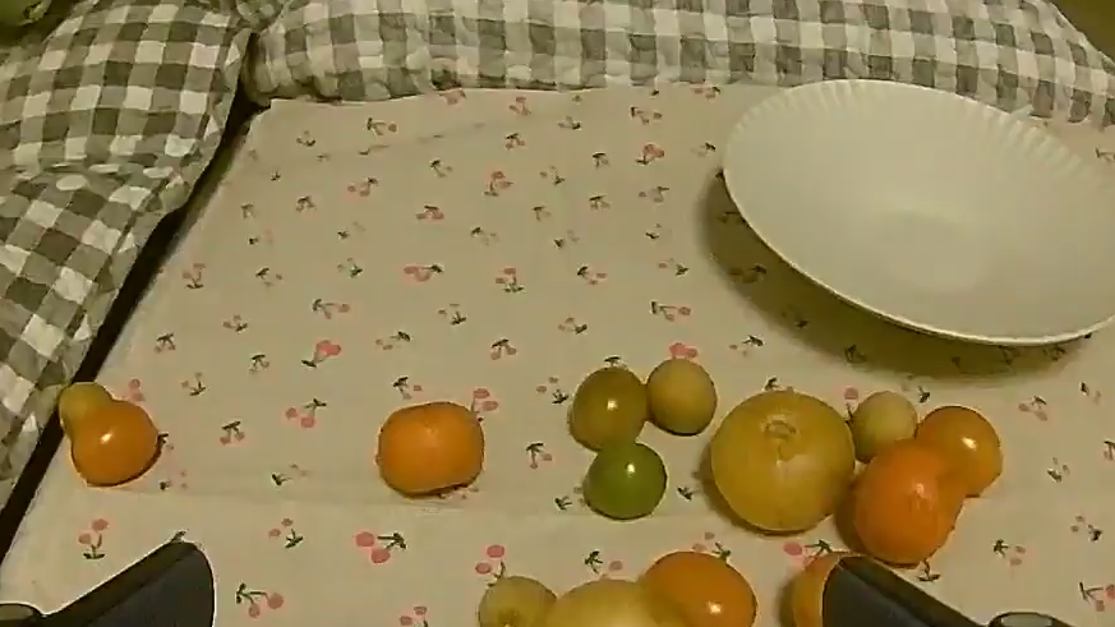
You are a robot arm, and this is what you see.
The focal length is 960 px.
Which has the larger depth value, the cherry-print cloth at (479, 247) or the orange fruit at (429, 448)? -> cherry-print cloth
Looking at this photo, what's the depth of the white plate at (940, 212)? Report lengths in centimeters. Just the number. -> 46.5
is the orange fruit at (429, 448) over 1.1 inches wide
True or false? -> True
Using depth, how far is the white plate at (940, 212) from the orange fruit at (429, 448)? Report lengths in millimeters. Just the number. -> 304
